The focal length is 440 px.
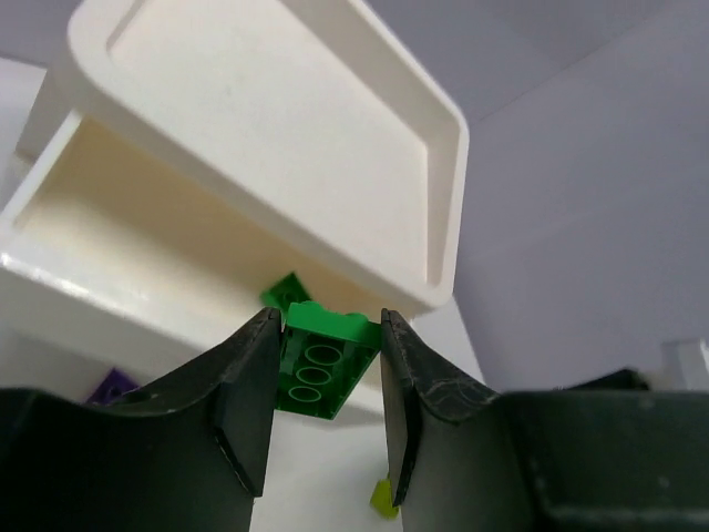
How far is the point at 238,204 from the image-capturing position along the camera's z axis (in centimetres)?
23.0

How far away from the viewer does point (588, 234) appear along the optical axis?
0.742m

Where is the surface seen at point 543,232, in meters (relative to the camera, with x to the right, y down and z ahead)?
(0.360, -0.069, 0.789)

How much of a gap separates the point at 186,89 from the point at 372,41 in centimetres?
17.4

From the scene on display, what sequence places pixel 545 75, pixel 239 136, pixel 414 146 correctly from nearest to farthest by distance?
pixel 239 136 < pixel 414 146 < pixel 545 75

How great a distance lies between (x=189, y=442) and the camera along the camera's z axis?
0.065 meters

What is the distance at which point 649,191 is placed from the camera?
681mm

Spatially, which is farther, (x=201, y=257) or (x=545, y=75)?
(x=545, y=75)

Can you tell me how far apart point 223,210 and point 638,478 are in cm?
25.9

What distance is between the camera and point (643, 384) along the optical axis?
321 millimetres

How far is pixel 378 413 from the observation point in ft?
0.886

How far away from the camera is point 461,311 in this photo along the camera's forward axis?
0.855 meters

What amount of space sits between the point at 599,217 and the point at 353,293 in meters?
0.591

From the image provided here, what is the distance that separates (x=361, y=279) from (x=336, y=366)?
0.135m

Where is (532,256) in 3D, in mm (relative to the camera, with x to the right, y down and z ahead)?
(346, -25, 806)

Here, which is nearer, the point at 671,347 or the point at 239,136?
the point at 239,136

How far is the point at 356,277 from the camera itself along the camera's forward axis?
0.279 meters

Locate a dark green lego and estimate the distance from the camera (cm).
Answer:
[315,379], 15.3 cm
